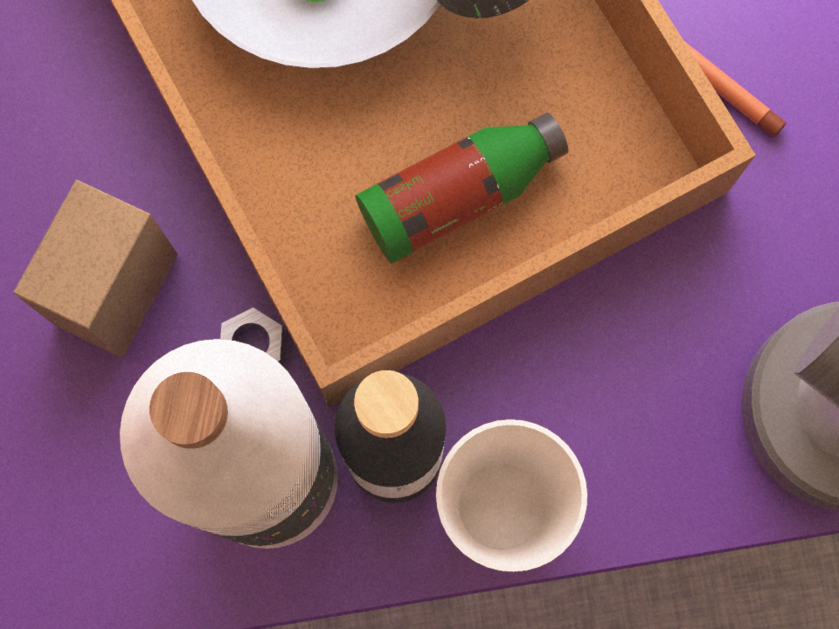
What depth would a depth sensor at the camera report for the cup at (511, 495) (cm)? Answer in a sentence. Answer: The depth of the cup at (511, 495) is 84.8 centimetres.
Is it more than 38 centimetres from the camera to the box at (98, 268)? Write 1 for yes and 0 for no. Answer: 1
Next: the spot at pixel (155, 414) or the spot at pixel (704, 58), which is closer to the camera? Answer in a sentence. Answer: Of the spot at pixel (704, 58) and the spot at pixel (155, 414), the one nearer the lens is the spot at pixel (155, 414).
